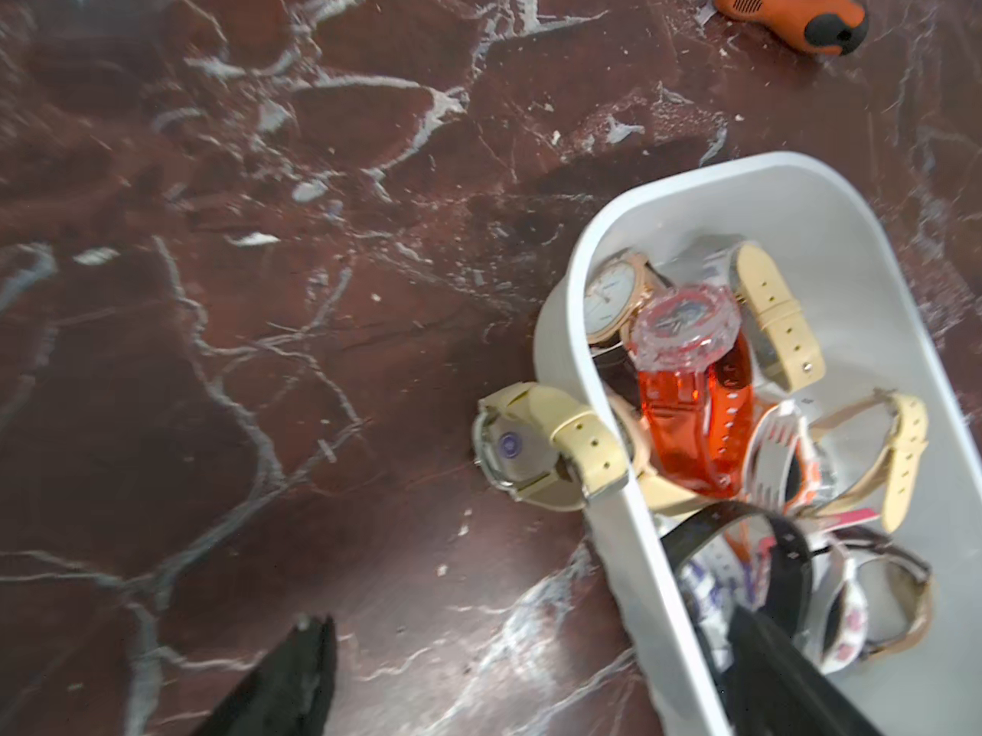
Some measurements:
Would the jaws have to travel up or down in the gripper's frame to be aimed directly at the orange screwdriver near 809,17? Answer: Move up.
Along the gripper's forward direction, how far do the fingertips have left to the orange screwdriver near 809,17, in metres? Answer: About 0.29 m along the axis.
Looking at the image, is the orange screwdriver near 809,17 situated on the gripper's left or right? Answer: Right, that's it.
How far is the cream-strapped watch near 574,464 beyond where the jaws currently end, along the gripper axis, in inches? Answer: Around 2 in forward.
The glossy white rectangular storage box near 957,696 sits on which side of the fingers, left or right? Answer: right
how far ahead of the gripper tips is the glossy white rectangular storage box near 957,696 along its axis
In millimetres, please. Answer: About 74 mm along the axis.
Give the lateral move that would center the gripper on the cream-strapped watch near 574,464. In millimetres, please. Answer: Around 13 mm right.
